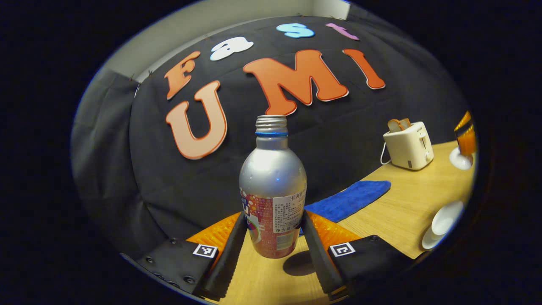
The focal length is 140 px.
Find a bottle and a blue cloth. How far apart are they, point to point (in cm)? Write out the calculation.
Bottle: at (273, 175), depth ≈ 9.2 cm
Blue cloth: at (341, 204), depth ≈ 38.7 cm
Difference in the image plane ≈ 29.5 cm
Depth difference = 38.7 - 9.2 = 29.5 cm
Straight-line distance = √(difference in the image plane² + depth difference²) = √(29.5² + 29.5²) = 41.7 cm
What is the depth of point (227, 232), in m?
0.090
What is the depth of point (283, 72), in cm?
41.1
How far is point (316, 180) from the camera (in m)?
0.445
